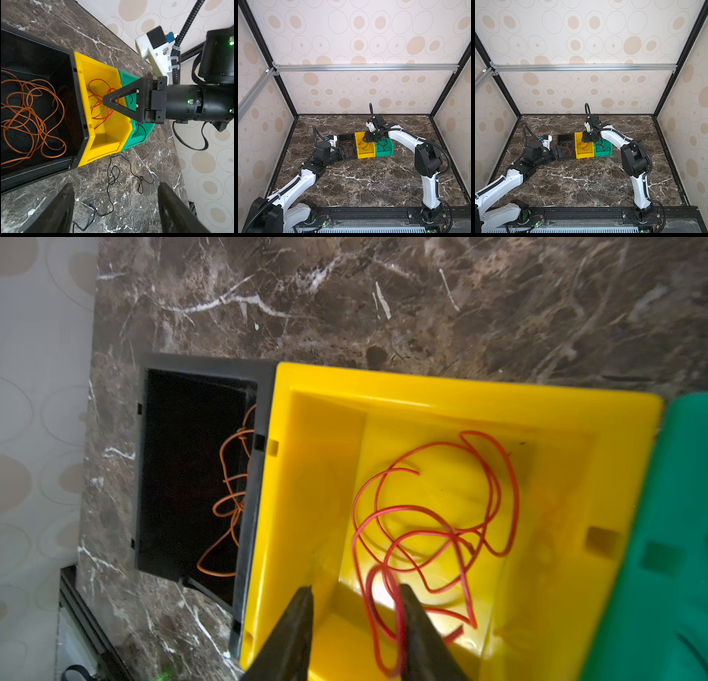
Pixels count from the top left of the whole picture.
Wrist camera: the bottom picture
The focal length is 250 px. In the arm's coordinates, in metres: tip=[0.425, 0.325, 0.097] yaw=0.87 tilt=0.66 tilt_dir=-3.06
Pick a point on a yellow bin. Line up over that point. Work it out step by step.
Yellow bin: pixel (459, 385)
Spot straight below the gripper: (406, 539)
Gap right in the picture ≈ 0.038 m
Gap up in the picture ≈ 0.071 m
Picture right, in the arm's axes = (cos(yaw), sin(yaw)) = (cos(0.87), sin(0.87)) = (0.645, 0.764)
Picture up, in the arm's axes = (-sin(yaw), cos(yaw)) = (-0.764, 0.645)
Move = gap right × picture right + gap up × picture up = 0.038 × (0.645, 0.764) + 0.071 × (-0.764, 0.645) = (-0.030, 0.075) m
Goal = tip + move = (0.425, 0.325) + (-0.030, 0.075) = (0.395, 0.400) m
Length of the move = √((-0.030)² + 0.075²) = 0.081 m
Lined up already (within 0.02 m)? 0.081 ≥ 0.02, so no
